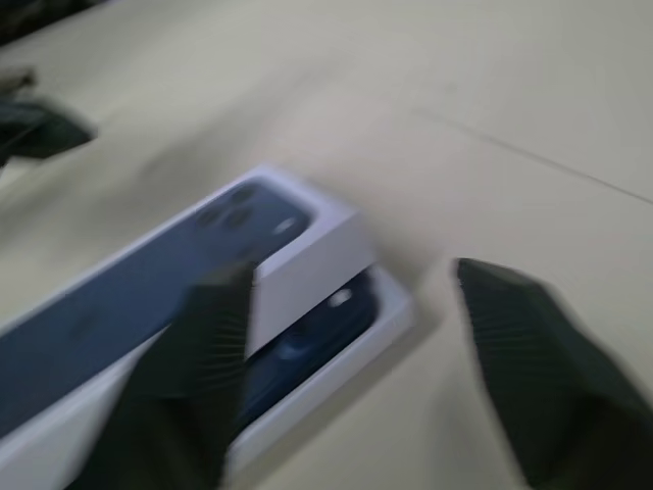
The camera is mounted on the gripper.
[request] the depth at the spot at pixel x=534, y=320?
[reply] 7 cm.
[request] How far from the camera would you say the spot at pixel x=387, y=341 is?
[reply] 16 cm.
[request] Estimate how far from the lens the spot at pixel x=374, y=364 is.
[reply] 15 cm.
